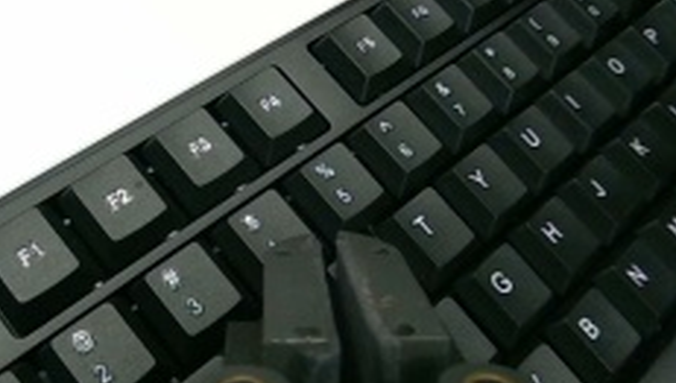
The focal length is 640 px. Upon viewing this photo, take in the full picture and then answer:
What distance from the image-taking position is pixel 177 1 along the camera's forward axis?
0.169 m

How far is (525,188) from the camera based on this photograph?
0.144 metres

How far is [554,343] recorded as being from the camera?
130 mm

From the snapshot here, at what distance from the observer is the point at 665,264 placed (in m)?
0.147

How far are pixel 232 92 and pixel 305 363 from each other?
0.073 meters

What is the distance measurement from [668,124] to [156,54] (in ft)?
0.422

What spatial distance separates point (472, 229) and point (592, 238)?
27 millimetres

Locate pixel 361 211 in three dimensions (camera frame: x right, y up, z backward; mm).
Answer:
(4, -4, -128)

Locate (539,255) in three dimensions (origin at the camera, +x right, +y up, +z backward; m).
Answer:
(0.042, -0.014, -0.138)

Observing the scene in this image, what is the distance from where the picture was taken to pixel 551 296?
0.134 m

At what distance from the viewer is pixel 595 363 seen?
13.0cm

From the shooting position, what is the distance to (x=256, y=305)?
0.378 feet

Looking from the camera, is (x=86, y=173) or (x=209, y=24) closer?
(x=86, y=173)

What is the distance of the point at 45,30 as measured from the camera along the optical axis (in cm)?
15.3

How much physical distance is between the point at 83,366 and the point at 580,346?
0.096 meters

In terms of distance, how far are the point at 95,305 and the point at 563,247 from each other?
97 millimetres

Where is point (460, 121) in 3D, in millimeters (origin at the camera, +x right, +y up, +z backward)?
(27, 15, -146)

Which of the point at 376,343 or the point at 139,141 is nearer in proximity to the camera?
the point at 376,343

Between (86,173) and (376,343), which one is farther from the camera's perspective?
(86,173)

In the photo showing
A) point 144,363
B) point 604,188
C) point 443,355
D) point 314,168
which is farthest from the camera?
point 604,188

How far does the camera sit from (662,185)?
0.160 m

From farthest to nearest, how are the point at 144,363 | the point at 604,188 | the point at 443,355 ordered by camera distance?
the point at 604,188
the point at 144,363
the point at 443,355

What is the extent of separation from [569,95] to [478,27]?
28mm
